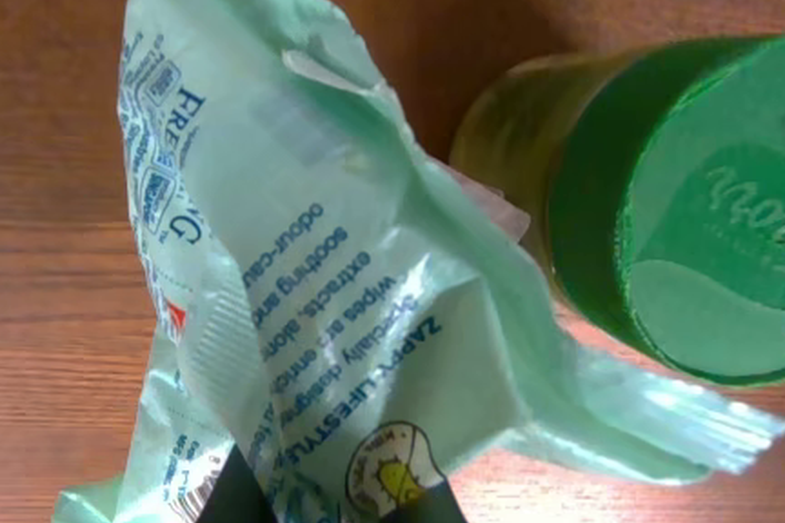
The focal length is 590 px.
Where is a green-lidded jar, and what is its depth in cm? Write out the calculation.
Position in the image: (693, 157)
Edges: (674, 44), (674, 367)
Size in pixels = 367 − 44 = 323 px
Actual size ≈ 6.5 cm
Distance = focal length × actual size / size in pixels = 590 × 6.5 / 323 = 11.9 cm
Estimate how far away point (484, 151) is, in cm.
16.2
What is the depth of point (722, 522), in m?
0.234
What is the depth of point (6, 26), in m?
0.157
